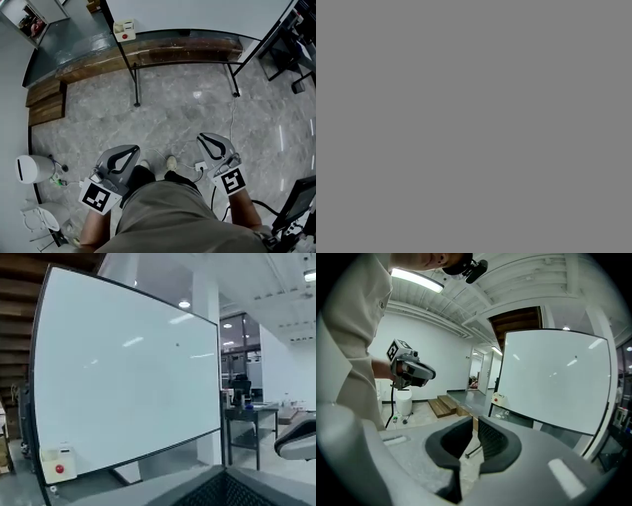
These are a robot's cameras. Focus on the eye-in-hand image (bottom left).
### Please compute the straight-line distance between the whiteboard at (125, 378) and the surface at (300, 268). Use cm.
Around 237.5 centimeters.

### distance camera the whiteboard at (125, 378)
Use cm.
Around 83.9 centimeters.

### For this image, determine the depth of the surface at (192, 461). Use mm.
Around 1868 millimeters.

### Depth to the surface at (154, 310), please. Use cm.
Around 94.8 centimeters.

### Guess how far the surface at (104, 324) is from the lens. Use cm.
Around 79.2 centimeters.

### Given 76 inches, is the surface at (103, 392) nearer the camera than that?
Yes.

